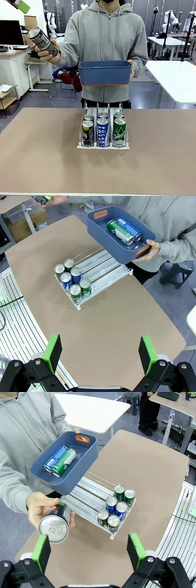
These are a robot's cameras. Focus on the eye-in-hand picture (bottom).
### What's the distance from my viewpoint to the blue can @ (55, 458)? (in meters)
It's about 0.630 meters away.

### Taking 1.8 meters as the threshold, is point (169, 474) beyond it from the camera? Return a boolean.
False

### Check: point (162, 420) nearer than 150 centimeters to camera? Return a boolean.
False

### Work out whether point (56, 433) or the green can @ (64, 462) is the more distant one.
Point (56, 433) sits farther back.

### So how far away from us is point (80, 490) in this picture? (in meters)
Depth: 0.853 meters.

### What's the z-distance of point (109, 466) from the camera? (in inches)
36.6 inches or so.

